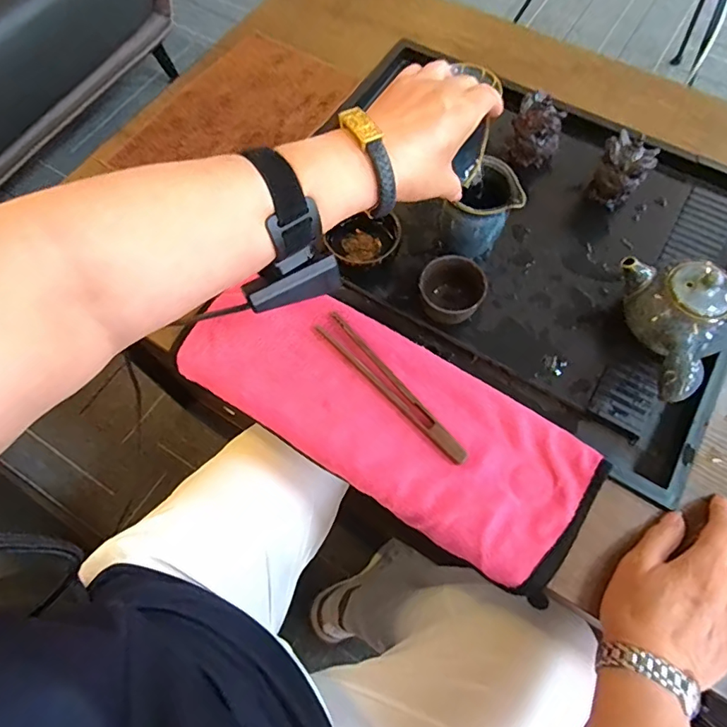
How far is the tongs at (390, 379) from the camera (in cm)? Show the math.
Endpoints: (330, 318), (467, 455)
True size: about 17.2 cm
Size in pixels = sqrt((467 - 330)^2 + (455 - 318)^2) = 194 px
Focal length: about 490 px
Distance from the camera = focal length * true size / size in pixels = 490 * 17.2 / 194 = 43.4 cm
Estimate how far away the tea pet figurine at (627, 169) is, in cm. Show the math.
Endpoints: (641, 136), (600, 205)
True size: about 8.2 cm
Size in pixels = sqrt((641 - 600)^2 + (205 - 136)^2) = 80 px
Distance from the camera = focal length * true size / size in pixels = 490 * 8.2 / 80 = 50.2 cm
